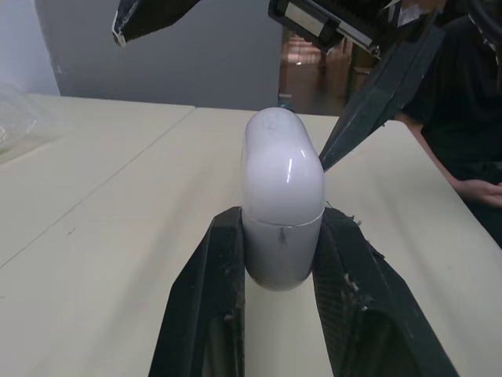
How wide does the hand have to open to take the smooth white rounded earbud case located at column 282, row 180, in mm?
20 mm
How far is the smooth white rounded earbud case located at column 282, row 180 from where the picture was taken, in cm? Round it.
7 cm
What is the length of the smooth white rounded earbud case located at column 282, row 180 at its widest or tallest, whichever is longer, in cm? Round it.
5 cm
